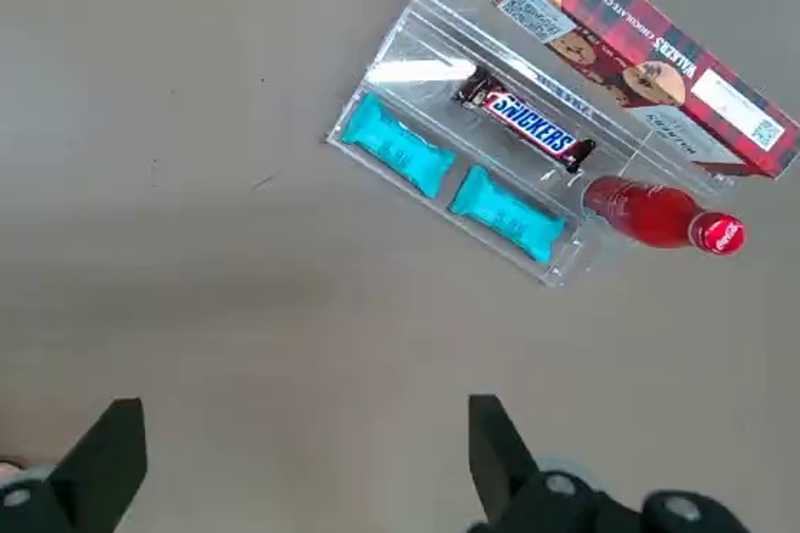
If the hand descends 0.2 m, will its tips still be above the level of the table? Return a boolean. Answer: true
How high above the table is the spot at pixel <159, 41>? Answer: Its height is 0.000 m.
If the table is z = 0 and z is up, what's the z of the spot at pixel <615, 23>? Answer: It's 0.228 m up.
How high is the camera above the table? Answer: The camera is at 0.638 m.
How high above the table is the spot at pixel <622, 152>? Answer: It's 0.072 m up.
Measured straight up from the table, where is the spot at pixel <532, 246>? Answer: It's 0.031 m up.
